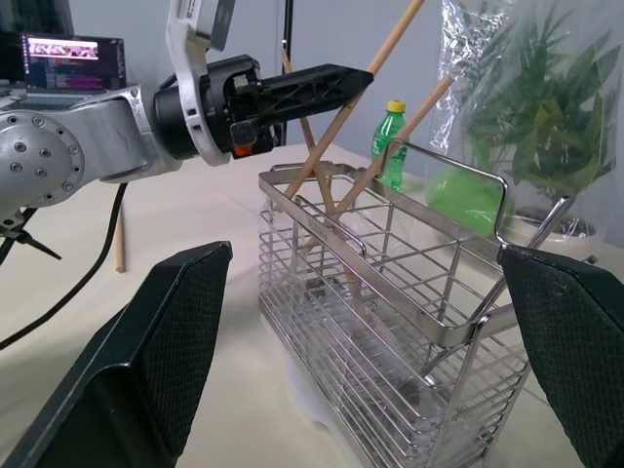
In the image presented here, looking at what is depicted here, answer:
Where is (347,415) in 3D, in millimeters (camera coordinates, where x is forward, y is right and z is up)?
(266, 27, -127)

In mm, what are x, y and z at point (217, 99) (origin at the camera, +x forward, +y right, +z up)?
(230, -54, 80)

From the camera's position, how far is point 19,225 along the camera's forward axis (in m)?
0.24

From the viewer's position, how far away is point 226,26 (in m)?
0.24

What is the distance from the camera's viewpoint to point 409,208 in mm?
269

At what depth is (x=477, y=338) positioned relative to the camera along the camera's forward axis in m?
0.16

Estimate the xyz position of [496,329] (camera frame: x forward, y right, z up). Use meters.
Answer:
(0.165, 0.081, -0.041)

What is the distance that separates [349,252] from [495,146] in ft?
0.81

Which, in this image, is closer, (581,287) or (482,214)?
(581,287)

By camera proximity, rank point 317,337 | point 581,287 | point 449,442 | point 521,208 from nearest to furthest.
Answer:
point 581,287
point 449,442
point 317,337
point 521,208

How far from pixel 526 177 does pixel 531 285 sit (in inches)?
14.02

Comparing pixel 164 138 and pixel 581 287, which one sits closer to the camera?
pixel 581 287

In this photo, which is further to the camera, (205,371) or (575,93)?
(575,93)

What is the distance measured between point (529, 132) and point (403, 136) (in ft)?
0.53

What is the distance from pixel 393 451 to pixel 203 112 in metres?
0.24

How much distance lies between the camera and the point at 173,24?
0.716 ft

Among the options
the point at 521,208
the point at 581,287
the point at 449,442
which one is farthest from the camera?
the point at 521,208

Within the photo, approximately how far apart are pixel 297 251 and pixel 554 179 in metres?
0.30

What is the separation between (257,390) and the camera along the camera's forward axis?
11.43 inches

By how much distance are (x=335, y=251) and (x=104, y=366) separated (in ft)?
0.59

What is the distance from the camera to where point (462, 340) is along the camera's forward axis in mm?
158

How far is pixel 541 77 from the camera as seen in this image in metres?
0.35

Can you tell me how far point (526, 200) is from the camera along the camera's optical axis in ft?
1.34
